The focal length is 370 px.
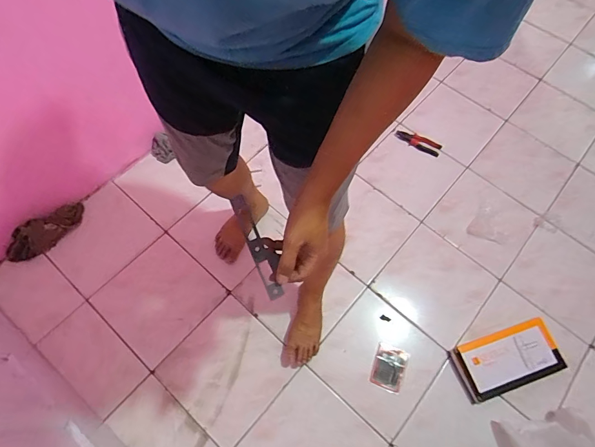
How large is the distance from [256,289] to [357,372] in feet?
1.216

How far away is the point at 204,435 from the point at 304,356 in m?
0.320

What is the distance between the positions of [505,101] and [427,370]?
1.164 m

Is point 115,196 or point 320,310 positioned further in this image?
point 115,196

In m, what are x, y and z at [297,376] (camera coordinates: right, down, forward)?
(-0.001, 0.428, 1.039)

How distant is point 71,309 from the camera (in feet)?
3.551

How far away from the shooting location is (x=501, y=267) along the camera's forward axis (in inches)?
46.88

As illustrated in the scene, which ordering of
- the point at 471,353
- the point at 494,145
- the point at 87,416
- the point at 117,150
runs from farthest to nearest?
the point at 494,145 > the point at 117,150 > the point at 471,353 > the point at 87,416

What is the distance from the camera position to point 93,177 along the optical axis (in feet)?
3.921

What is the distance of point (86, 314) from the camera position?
1.073 meters

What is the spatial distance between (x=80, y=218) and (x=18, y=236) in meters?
0.171

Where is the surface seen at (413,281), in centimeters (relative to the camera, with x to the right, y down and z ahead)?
(36.2, 18.3, 116.2)

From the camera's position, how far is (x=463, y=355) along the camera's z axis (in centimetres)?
103.9

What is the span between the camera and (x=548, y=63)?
5.372 ft

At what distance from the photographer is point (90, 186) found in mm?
1207

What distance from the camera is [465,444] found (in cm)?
96.8

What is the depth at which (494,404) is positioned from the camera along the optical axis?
1.007m

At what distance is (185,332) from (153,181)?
0.533 meters

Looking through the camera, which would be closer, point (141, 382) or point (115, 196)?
point (141, 382)

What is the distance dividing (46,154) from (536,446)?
147.1 cm

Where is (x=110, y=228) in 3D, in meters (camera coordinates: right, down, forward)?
(-0.606, 0.018, 1.202)

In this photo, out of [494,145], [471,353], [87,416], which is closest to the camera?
[87,416]
